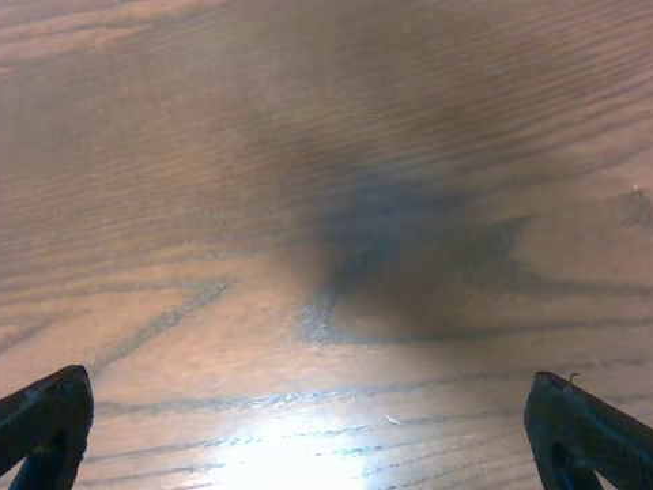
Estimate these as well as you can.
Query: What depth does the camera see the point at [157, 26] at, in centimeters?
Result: 28 centimeters
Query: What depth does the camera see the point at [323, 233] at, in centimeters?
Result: 24 centimeters
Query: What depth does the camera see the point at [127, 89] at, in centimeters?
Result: 28 centimeters
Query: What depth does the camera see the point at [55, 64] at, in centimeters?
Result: 29 centimeters
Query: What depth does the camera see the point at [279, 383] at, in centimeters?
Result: 23 centimeters
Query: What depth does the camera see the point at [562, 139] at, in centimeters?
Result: 24 centimeters
